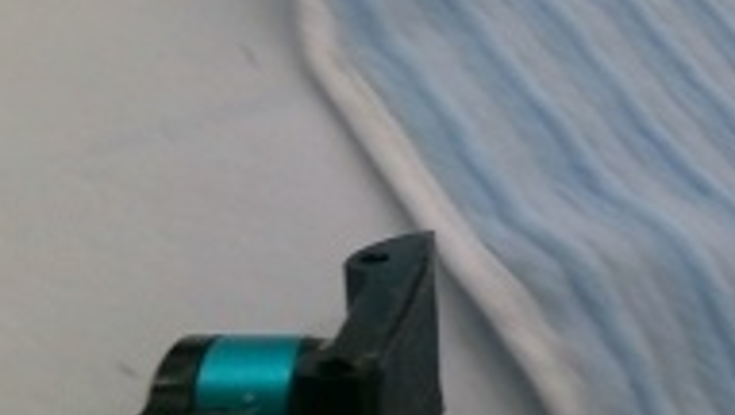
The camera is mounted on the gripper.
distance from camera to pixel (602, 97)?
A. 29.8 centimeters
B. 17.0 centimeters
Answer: B. 17.0 centimeters
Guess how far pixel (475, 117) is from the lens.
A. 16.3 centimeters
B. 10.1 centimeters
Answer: A. 16.3 centimeters
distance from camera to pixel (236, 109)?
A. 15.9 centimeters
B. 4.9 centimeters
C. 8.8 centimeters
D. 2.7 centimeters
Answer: A. 15.9 centimeters
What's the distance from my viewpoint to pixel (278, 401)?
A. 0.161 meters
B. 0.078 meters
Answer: B. 0.078 meters
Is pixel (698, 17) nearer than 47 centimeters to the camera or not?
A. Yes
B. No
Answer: A. Yes
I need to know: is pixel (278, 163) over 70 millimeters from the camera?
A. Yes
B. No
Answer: A. Yes
